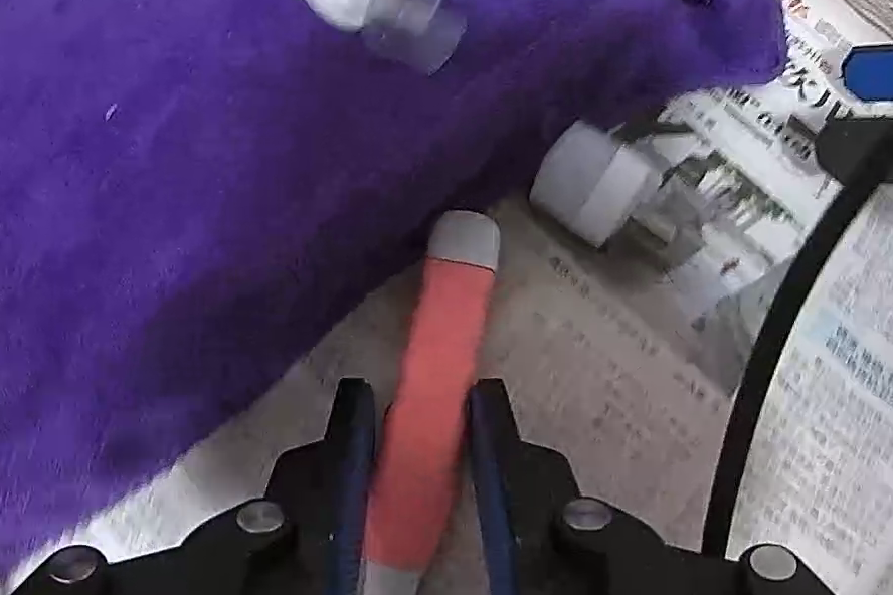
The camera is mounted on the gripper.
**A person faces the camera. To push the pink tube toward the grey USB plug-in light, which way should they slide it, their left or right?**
left

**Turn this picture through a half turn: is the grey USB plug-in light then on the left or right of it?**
left

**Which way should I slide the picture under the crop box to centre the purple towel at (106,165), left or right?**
right

